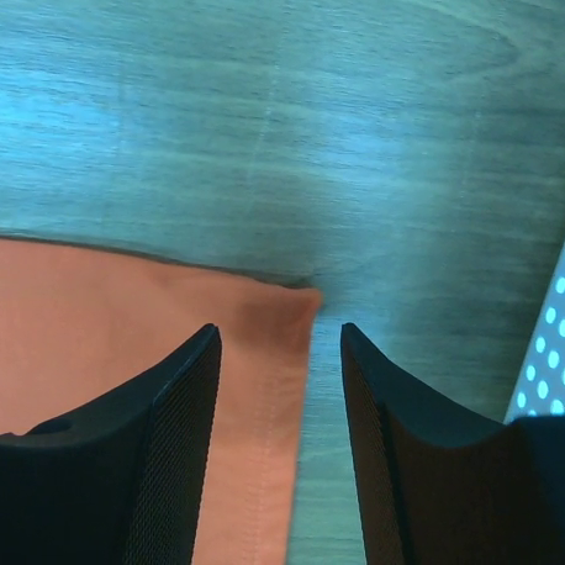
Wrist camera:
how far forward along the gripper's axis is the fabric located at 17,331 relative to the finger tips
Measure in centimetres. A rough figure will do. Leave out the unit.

1

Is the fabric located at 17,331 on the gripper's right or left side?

left

